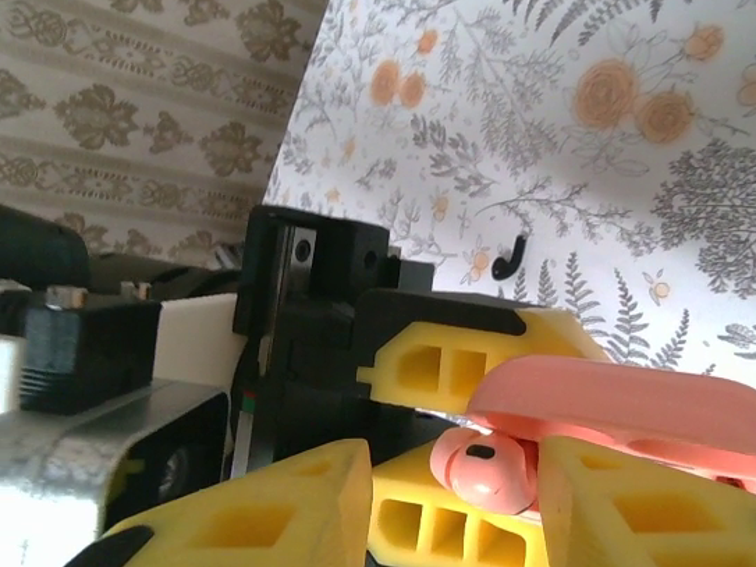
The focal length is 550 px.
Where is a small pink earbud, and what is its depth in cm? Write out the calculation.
Pixel: (489, 470)
Opposite edges: (479, 508), (488, 434)
Apparent span = √((488 - 479)² + (508 - 434)²) = 75 px
Actual span ≈ 1.4 cm
Depth = focal length × actual span / apparent span = 550 × 1.4 / 75 = 10.3 cm
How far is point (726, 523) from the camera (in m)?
0.062
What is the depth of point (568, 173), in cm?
32.4
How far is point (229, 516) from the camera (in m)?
0.069
